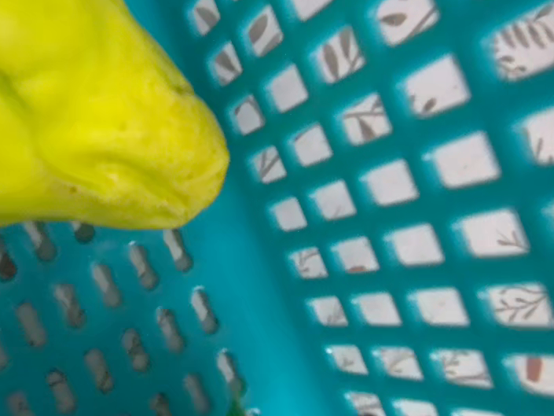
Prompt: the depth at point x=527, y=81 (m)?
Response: around 0.072 meters

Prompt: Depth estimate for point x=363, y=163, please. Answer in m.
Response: around 0.096 meters

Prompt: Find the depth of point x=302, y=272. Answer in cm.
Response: around 12.7 centimeters

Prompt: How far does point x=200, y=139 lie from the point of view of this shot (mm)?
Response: around 92 millimeters

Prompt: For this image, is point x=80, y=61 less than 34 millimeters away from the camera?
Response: no

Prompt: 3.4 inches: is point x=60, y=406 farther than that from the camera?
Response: yes

